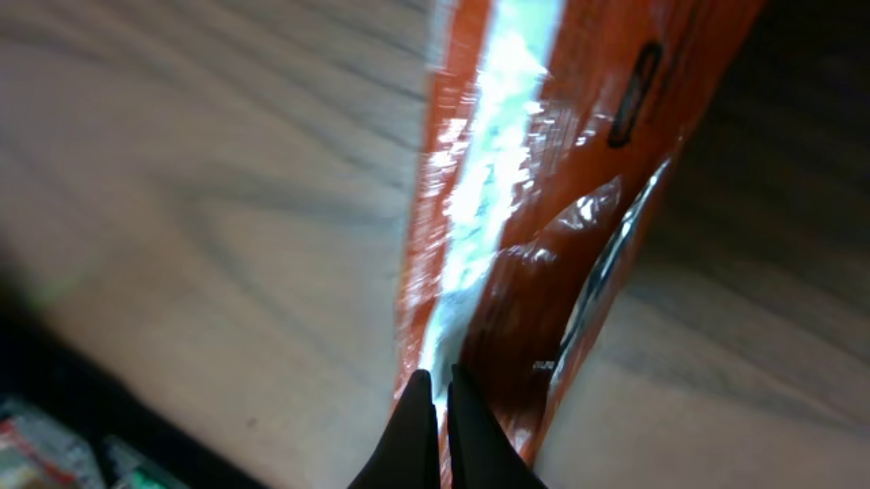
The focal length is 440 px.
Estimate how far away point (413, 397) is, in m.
0.077
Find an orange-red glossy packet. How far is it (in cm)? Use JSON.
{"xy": [572, 80], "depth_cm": 7.4}
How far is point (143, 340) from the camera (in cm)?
19.7
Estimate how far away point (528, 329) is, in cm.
9.8
